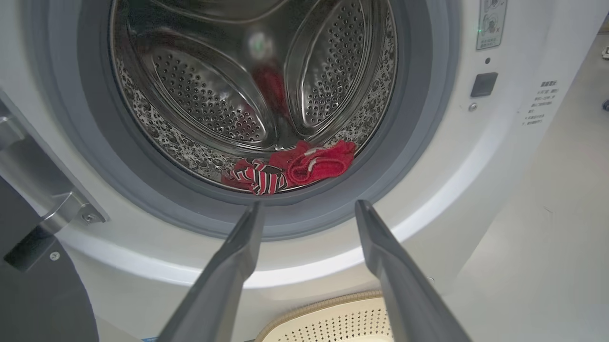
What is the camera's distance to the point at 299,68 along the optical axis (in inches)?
17.57

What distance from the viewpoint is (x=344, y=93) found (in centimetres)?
49.9

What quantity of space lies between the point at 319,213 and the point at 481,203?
7.91 inches

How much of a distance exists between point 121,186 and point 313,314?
0.315 meters

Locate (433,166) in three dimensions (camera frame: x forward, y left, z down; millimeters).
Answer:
(267, -149, 3)

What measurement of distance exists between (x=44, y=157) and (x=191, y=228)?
134 millimetres

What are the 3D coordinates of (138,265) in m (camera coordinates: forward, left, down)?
(0.249, 0.180, 0.112)

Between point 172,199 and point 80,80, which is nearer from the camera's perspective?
point 80,80

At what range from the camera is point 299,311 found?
1.151ft

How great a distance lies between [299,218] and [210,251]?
0.373 feet

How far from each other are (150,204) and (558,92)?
0.395 meters

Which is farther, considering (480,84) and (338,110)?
(338,110)

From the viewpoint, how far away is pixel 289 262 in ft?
1.023

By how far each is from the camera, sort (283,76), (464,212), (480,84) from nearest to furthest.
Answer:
(480,84), (464,212), (283,76)

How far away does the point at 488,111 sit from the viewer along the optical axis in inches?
8.80

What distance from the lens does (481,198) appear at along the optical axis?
27.8cm

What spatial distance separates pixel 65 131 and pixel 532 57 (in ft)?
1.242

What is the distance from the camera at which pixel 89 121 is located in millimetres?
171

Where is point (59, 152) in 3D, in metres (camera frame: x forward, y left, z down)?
(0.179, 0.196, -0.009)

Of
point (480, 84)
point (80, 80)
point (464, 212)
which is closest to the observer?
point (80, 80)

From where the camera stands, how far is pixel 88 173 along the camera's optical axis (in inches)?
7.61

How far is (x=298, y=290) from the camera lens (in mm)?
326

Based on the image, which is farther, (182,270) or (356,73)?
(356,73)
